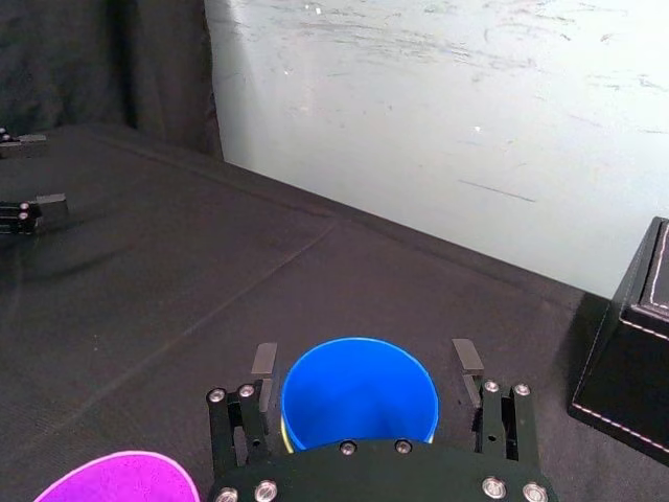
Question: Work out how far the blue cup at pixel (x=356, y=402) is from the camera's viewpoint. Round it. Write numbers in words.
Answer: Twenty centimetres

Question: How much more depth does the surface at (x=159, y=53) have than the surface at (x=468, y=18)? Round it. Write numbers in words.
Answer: Twenty centimetres

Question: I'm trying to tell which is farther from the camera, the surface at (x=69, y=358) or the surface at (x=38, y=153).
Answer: The surface at (x=38, y=153)

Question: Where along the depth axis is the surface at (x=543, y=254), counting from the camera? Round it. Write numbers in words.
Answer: Sixty-five centimetres

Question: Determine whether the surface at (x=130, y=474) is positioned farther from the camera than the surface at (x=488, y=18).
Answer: No

